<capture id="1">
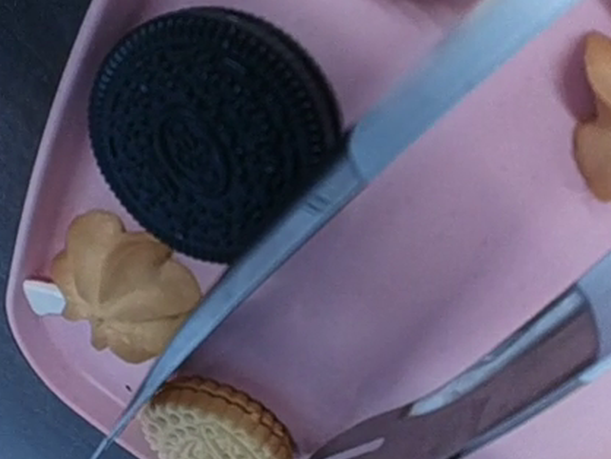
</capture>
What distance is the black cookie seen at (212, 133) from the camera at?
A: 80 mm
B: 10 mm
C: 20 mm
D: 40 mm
A
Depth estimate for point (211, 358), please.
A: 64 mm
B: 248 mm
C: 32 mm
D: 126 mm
D
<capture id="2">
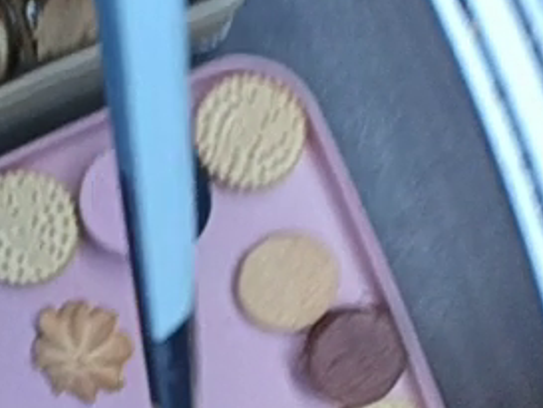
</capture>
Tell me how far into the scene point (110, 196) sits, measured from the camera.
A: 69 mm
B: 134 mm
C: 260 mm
C
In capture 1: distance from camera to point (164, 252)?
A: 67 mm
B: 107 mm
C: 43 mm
B
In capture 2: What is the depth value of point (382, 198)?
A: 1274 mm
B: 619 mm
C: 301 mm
C
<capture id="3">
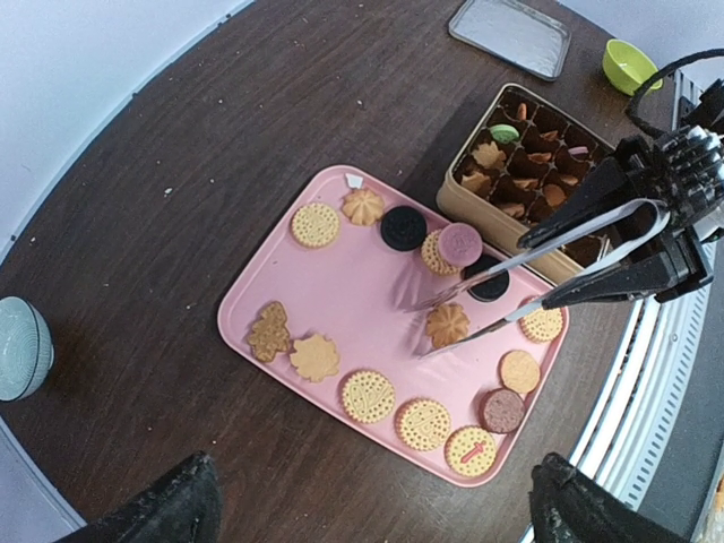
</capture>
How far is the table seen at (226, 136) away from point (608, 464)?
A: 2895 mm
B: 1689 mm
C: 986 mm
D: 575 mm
D
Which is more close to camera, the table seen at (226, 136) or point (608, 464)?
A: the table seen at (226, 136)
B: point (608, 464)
B
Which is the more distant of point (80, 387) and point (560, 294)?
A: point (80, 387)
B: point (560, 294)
A
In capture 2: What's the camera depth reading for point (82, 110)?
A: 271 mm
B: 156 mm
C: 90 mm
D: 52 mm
A
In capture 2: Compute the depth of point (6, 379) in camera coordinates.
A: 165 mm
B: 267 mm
B
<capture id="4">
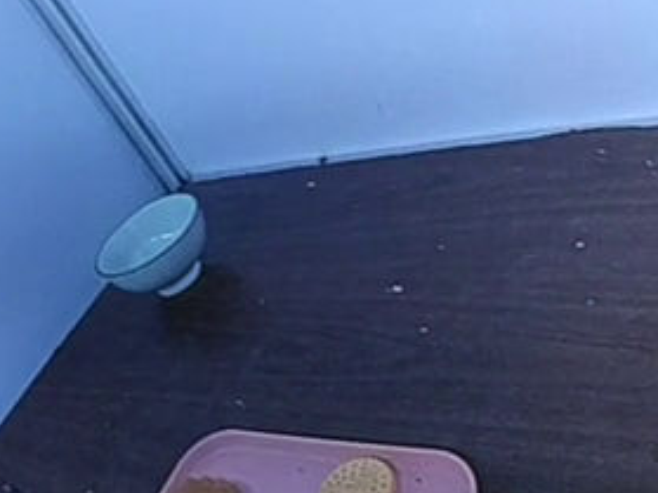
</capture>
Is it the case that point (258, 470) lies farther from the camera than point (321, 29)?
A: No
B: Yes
A
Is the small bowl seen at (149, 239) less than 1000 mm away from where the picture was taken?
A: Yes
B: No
A
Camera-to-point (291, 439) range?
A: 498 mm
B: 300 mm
A
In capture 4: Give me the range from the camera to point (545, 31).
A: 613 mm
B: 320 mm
A
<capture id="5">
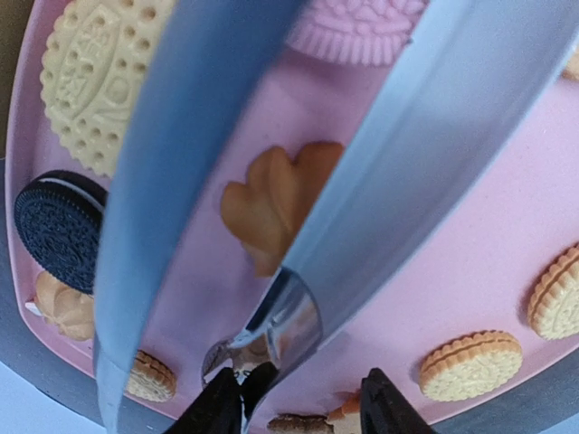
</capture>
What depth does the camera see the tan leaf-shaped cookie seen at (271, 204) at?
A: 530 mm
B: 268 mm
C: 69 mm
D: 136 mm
C
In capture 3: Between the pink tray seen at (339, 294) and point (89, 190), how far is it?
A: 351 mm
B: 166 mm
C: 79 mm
A
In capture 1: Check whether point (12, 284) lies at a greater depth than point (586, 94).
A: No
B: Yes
B
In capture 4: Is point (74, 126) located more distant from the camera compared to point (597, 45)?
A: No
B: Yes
B
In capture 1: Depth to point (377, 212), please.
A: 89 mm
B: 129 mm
A
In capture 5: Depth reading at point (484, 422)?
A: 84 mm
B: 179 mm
B
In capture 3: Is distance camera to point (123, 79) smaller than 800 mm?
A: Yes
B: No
A
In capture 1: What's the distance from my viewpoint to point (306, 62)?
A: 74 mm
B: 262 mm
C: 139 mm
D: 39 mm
A
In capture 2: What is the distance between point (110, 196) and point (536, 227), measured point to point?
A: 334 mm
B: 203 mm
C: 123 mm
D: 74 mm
B
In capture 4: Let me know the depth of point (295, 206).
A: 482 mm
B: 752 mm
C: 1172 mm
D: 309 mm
B
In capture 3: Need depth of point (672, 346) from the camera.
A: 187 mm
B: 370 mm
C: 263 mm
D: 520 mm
B
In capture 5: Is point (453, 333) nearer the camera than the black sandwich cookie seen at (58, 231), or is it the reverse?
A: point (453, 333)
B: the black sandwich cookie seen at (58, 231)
B
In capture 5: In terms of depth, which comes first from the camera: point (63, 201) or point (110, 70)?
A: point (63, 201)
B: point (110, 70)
B
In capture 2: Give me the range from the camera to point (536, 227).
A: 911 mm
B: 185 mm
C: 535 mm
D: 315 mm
D
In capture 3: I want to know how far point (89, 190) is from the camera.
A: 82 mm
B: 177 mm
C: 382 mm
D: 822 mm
C
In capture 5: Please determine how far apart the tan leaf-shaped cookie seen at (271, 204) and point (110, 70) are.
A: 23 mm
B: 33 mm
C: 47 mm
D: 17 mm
C
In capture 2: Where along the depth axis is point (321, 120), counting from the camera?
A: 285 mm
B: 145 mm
A
